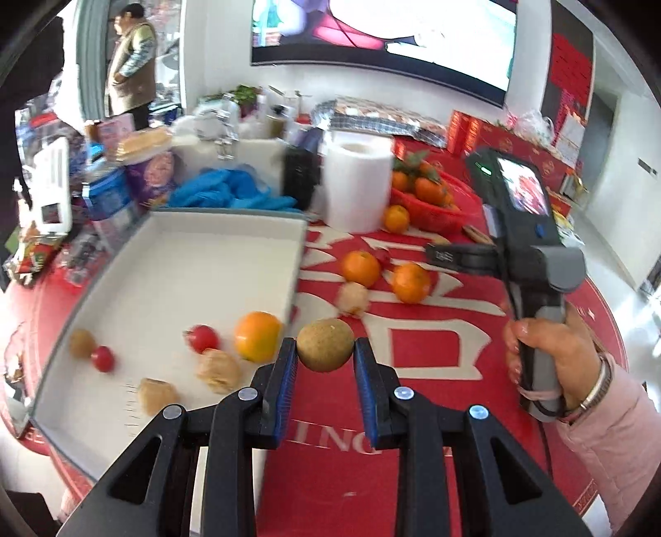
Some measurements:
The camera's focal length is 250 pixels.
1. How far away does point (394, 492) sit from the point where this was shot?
approx. 12.1 cm
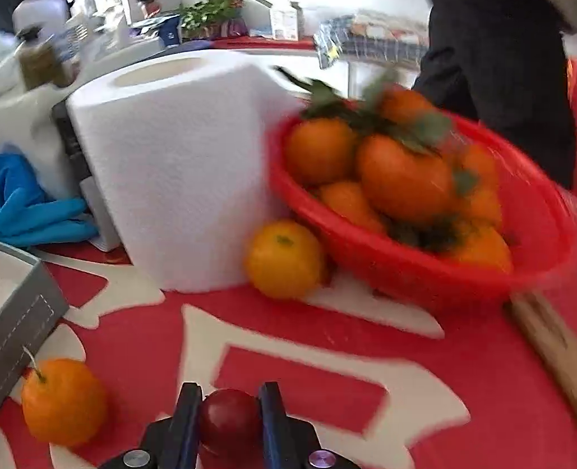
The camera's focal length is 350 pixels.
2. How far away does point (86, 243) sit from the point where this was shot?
approx. 19.3 cm
